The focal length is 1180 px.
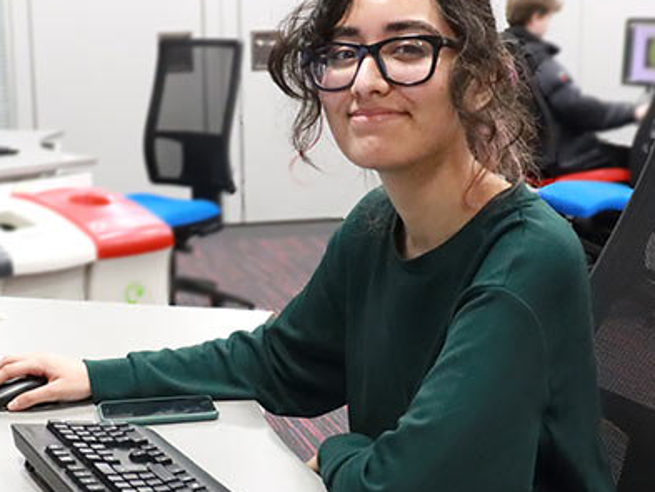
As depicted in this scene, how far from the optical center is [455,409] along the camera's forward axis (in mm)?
1147

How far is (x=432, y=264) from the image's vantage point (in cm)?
132

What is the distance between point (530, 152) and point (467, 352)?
359 millimetres

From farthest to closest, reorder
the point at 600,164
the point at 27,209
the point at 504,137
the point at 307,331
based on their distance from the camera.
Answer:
the point at 600,164 → the point at 27,209 → the point at 307,331 → the point at 504,137

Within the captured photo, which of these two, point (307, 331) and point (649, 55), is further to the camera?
point (649, 55)

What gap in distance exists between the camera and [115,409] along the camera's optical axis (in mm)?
1522

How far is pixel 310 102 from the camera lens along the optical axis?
149cm

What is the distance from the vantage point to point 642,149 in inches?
194

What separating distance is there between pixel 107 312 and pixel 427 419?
100 centimetres

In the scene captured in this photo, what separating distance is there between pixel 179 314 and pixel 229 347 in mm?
394

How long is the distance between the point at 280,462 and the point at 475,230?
1.14 feet

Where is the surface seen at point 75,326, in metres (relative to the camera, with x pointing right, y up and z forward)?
(-0.42, -0.13, 1.94)

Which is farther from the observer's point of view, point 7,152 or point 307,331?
point 7,152

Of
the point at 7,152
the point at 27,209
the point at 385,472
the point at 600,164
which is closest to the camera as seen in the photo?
the point at 385,472

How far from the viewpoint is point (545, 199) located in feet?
4.66

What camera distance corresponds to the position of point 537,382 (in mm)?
1185

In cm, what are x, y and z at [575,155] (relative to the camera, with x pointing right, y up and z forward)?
(110, 40, 538)

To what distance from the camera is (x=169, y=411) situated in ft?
4.98

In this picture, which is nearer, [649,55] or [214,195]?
[214,195]

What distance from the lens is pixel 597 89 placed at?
704 cm

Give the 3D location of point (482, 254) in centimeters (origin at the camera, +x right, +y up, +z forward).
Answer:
(16, -1, 128)

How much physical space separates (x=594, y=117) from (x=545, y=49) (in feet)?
1.21

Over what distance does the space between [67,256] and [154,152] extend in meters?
1.69
